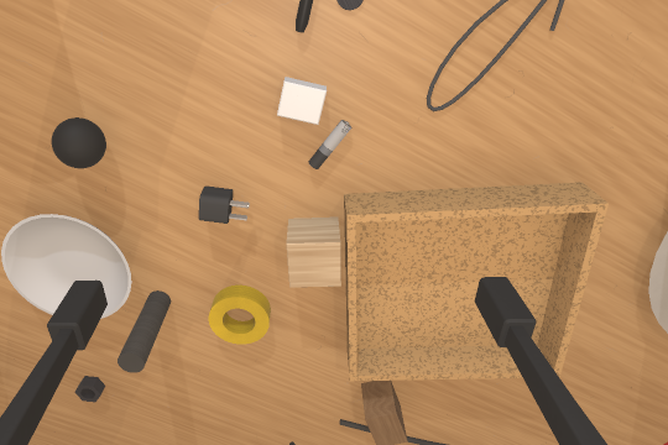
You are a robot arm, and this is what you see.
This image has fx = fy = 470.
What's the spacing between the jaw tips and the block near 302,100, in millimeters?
260 millimeters.
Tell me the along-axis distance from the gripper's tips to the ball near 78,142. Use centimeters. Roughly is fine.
25 centimeters.
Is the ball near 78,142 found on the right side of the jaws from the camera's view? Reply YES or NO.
NO.
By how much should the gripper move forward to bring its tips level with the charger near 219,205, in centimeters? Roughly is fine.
25 centimeters.
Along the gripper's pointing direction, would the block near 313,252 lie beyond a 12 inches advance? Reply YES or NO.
NO.
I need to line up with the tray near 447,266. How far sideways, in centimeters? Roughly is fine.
15 centimeters to the right.
